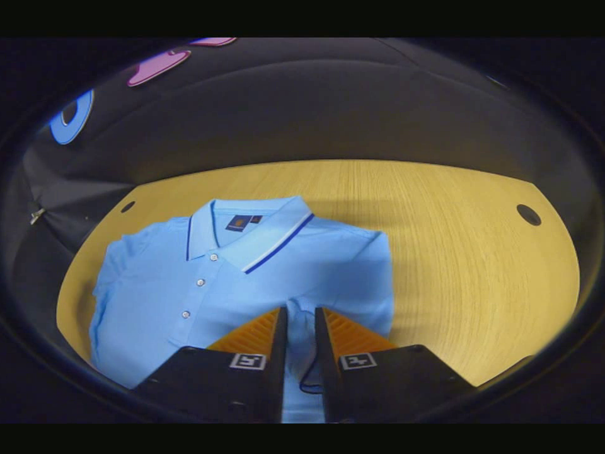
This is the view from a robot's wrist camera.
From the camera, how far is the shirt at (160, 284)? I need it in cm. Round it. The depth is 18 centimetres.
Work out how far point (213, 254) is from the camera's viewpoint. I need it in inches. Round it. It's about 8 inches away.
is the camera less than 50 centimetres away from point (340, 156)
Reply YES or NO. YES
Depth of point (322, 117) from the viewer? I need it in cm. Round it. About 24 centimetres from the camera.
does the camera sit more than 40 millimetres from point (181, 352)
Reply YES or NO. YES
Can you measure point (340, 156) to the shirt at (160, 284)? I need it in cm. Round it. About 36 centimetres.
